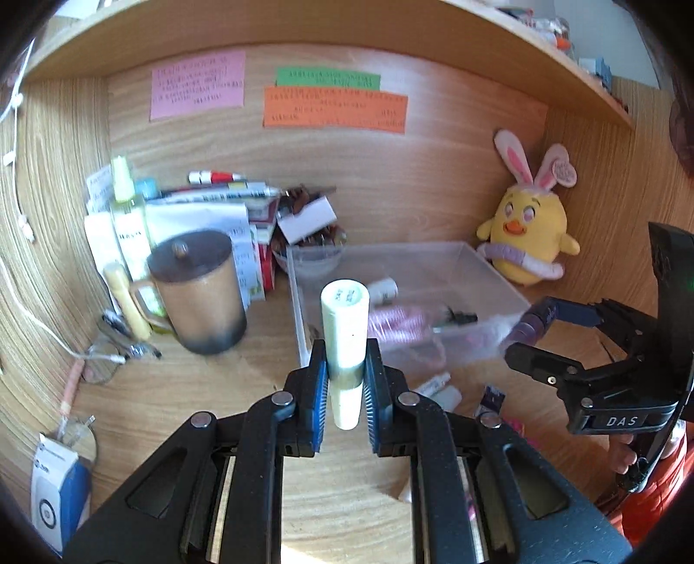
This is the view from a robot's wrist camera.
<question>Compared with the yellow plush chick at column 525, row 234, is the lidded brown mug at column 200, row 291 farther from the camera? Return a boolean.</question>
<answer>False</answer>
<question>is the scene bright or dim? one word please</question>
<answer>bright</answer>
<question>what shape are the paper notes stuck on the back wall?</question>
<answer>they're rectangular.</answer>
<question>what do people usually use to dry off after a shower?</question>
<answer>a towel</answer>
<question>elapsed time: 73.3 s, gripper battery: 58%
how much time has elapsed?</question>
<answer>73.3 seconds</answer>
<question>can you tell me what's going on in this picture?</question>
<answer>a black gripper is holding a pale tube upright over a cluttered wooden desk, with a mug, a clear bin, a plush toy and some paper notes around it.</answer>
